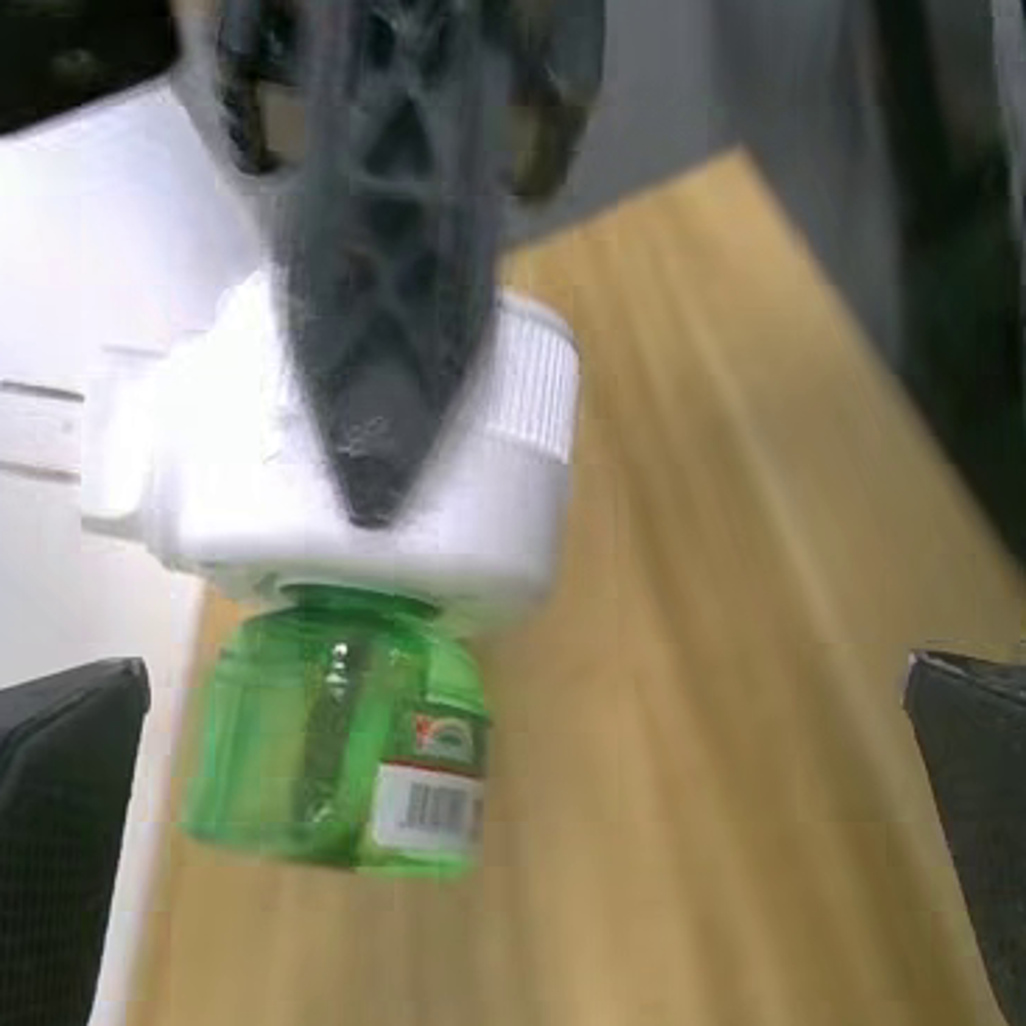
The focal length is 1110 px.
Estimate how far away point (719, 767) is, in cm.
34.6
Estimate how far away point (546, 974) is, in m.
0.33
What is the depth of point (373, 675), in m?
0.11
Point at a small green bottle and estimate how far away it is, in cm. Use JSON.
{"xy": [342, 759], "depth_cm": 11.4}
